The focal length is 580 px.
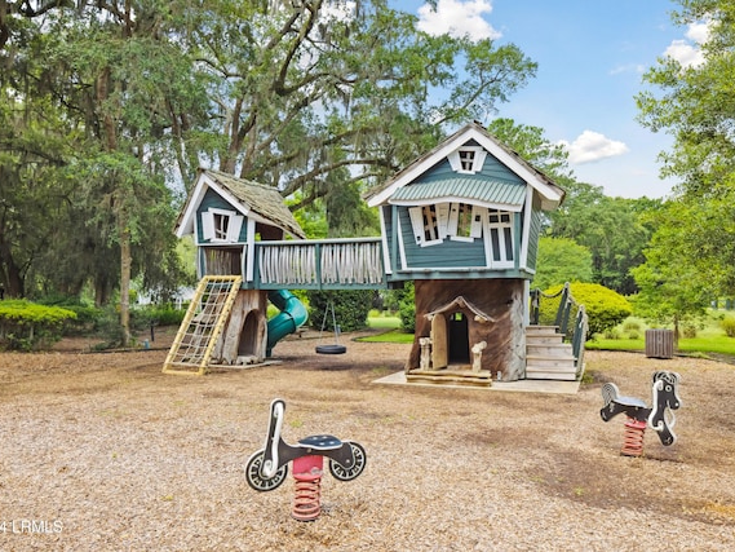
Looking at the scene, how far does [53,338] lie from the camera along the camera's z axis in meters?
18.9

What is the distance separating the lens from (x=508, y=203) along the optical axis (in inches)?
452

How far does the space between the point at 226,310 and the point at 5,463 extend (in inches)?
317

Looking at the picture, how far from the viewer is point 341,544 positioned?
4385 millimetres

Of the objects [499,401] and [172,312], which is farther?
[172,312]

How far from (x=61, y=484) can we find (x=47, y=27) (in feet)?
67.3

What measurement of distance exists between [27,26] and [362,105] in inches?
462

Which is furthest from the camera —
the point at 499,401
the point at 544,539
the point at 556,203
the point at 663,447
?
the point at 556,203

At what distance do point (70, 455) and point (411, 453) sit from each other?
13.2 ft

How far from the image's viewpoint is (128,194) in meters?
18.0

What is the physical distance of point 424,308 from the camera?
13300mm

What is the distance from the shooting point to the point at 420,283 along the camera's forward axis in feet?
44.1

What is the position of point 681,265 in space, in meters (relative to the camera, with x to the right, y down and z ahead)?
(8.45, -0.28, 15.48)

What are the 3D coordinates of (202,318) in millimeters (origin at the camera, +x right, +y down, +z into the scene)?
(-4243, 1094, 14888)

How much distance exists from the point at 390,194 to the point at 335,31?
38.7 feet

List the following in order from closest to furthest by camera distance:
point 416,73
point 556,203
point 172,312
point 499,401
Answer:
point 499,401 → point 556,203 → point 416,73 → point 172,312

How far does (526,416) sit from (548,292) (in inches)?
518

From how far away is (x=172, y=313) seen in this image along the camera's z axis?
30.3m

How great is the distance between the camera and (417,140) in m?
21.4

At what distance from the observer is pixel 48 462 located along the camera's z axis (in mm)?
6572

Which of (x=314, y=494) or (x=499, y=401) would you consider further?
(x=499, y=401)

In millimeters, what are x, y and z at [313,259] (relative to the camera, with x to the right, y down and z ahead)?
(-1356, -421, 14491)

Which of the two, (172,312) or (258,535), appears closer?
(258,535)
